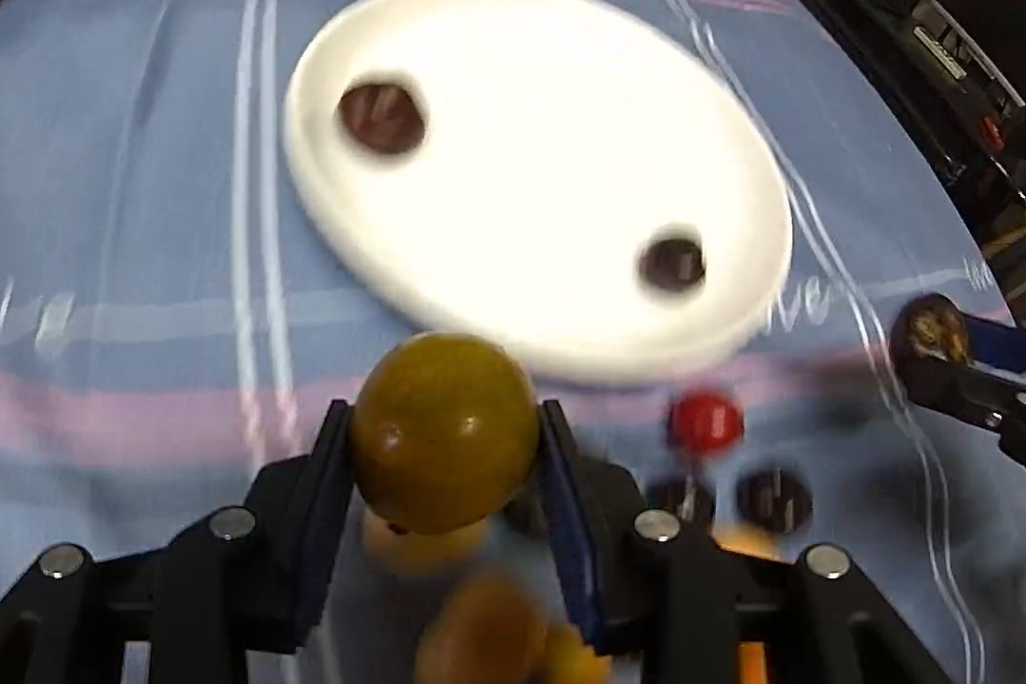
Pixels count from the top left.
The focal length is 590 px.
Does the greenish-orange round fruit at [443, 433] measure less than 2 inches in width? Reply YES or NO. YES
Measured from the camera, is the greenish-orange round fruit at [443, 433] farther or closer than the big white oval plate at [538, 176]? Closer
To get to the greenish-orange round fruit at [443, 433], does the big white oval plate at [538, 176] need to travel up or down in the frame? Down
